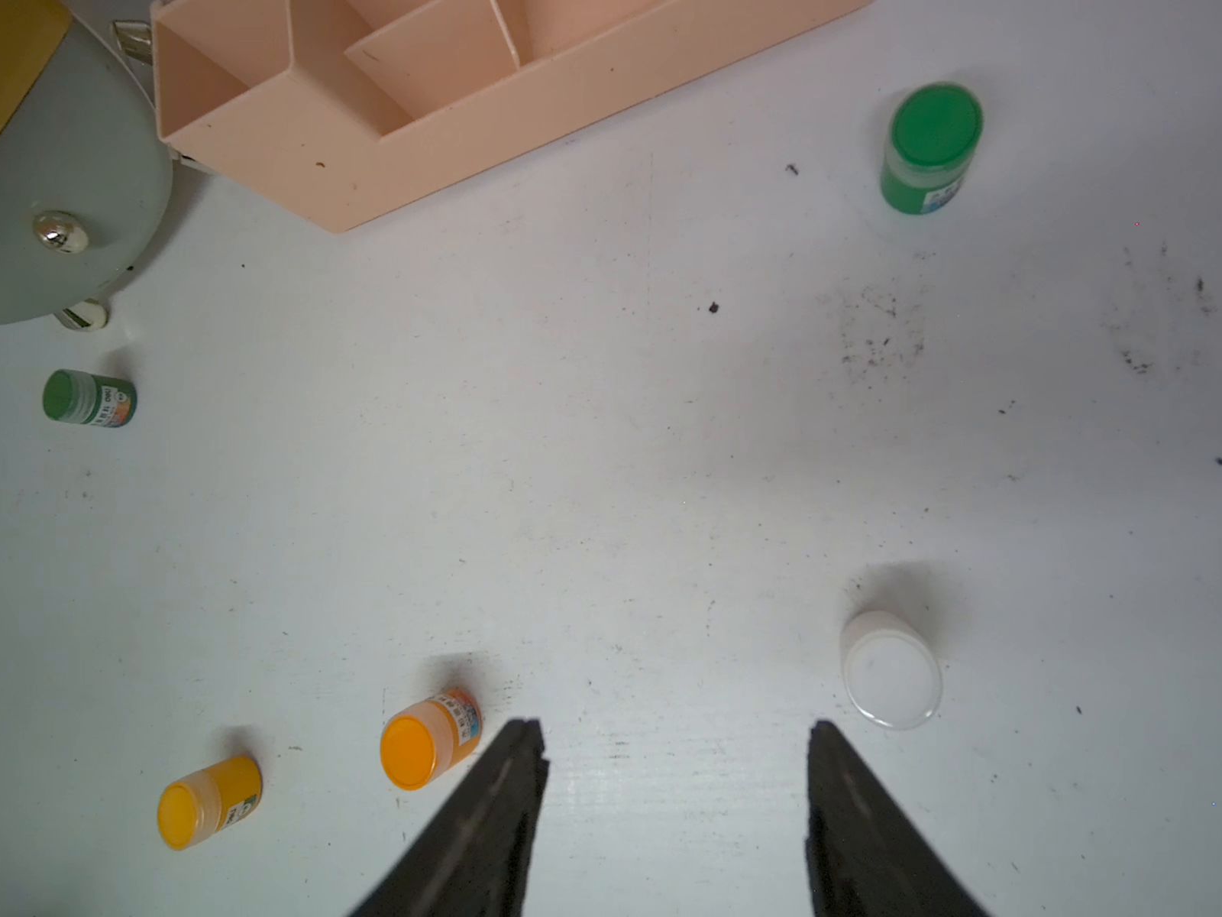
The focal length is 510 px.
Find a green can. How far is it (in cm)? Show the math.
Pixel: (932, 138)
Endpoints: (888, 130), (969, 164)
Apparent size = sqrt((969 - 888)^2 + (164 - 130)^2) = 88 px
Physical size: about 3.2 cm
Distance = focal length * physical size / apparent size = 510 * 3.2 / 88 = 18.5 cm
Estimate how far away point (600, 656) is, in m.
0.251
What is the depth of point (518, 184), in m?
0.290
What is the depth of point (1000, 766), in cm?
20.0
